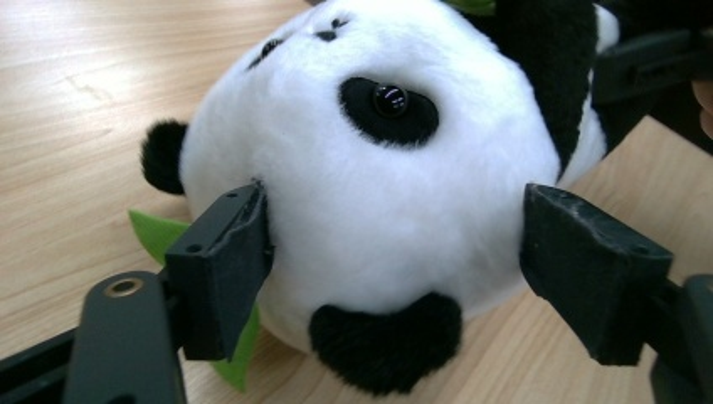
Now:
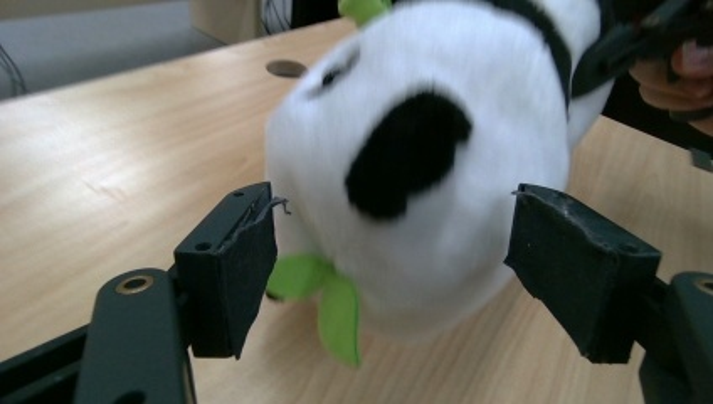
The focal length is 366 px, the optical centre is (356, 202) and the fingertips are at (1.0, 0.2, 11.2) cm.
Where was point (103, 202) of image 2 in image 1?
[84, 102]
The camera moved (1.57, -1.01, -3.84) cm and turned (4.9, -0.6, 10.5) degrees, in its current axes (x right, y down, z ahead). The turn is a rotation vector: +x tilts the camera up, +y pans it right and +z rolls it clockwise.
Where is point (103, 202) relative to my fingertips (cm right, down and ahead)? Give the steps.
Match in image 1: (84, 102)
Lens distortion: small
Without the rotation = (84, 102) rotated by (-4.9, 0.6, -10.5) degrees = (83, 185)
Disparity in x = 83 − 103 = -20 px
Pixels from centre = 83 − 356 = -273 px
Depth = (focal length × move right − pixels from centre × move ahead) ÷ disparity = (366 × 1.57 − (-273) × (-3.84)) ÷ (-20) = (574.62 − 1048.32) ÷ (-20) = -473.7 ÷ (-20) = 23.7 cm
Right of the camera = (x − centre x) × depth ÷ focal length = (103 − 356) × 23.7 ÷ 366 = -16.4 cm
Down from the camera = (y − centre y) × depth ÷ focal length = (202 − 202) × 23.7 ÷ 366 = 0.0 cm
From the fingertips = (right, down, depth) − fingertips = (-16.4, 0.0, 23.7) − (1.0, 0.2, 11.2) = (-17.4, -0.2, 12.5) cm
Between the fingers? no
